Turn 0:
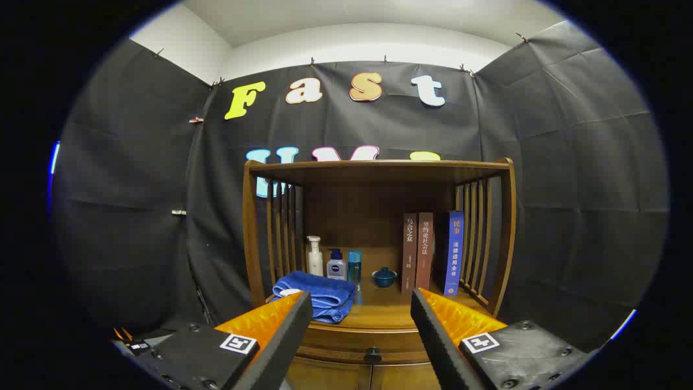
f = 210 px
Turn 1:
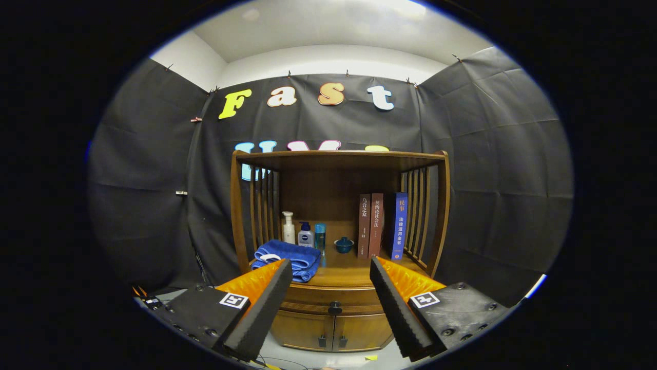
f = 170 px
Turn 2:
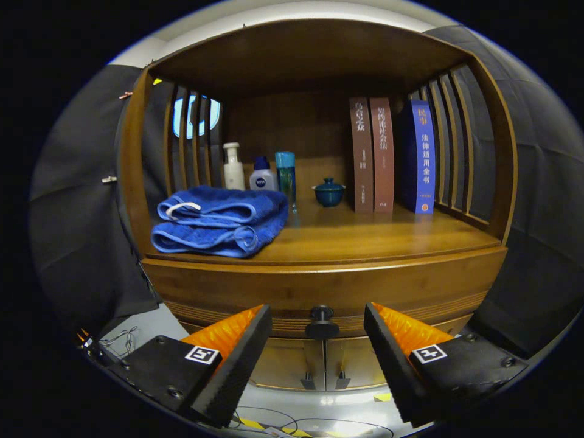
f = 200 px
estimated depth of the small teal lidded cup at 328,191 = 406 mm
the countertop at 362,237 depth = 251 mm
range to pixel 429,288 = 182 mm
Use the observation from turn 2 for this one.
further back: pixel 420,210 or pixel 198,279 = pixel 420,210
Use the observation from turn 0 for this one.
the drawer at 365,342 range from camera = 337 mm
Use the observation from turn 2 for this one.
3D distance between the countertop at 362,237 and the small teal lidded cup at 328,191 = 182 mm
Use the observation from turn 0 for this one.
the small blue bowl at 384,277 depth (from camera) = 580 mm
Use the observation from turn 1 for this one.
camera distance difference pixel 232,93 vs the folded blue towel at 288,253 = 638 mm
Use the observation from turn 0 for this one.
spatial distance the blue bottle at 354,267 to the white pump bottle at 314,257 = 124 mm
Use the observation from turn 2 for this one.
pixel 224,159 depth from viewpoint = 508 mm
